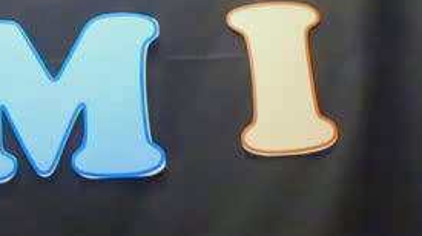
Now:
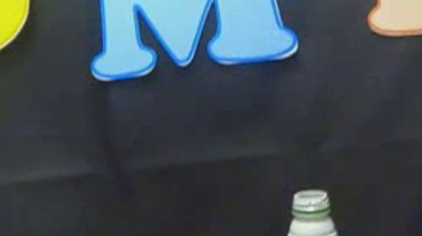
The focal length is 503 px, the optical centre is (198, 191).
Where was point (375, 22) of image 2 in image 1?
[248, 141]
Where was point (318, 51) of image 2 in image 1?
[186, 168]
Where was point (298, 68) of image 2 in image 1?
[164, 185]
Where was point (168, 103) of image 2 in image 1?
[26, 213]
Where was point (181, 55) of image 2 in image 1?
[43, 165]
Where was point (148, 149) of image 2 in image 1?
out of view
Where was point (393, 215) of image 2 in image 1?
out of view
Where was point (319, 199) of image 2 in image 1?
out of view
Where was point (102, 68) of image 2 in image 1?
out of view
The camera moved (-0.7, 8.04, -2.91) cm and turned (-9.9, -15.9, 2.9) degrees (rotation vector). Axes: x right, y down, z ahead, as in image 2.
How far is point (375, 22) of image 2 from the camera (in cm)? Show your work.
In image 1: (248, 141)
Lens distortion: too large to triangulate
Depth ≈ 74.8 cm
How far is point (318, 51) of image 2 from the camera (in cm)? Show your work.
In image 1: (186, 168)
Lens distortion: too large to triangulate
Depth ≈ 77.3 cm
